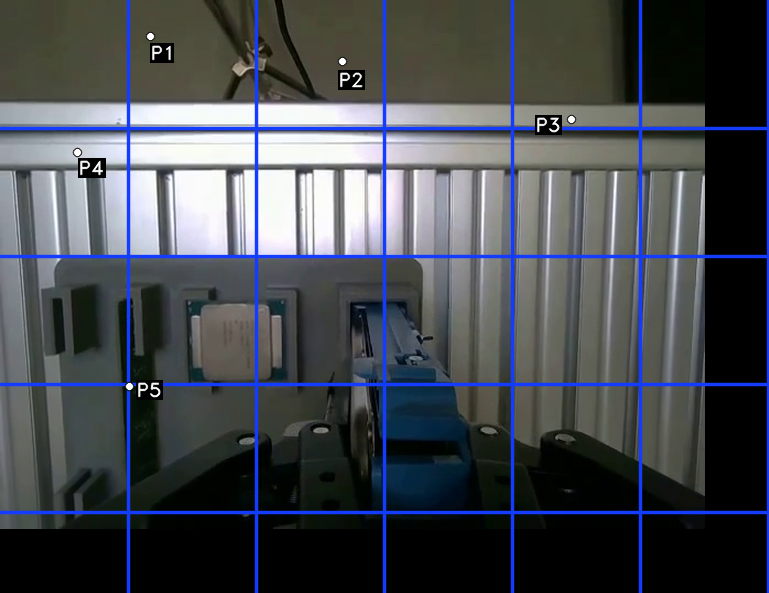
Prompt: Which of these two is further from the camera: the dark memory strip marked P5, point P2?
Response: point P2

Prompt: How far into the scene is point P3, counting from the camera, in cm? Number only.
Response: 26

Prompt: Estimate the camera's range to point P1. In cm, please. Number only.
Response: 104

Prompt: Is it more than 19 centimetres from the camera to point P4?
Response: yep

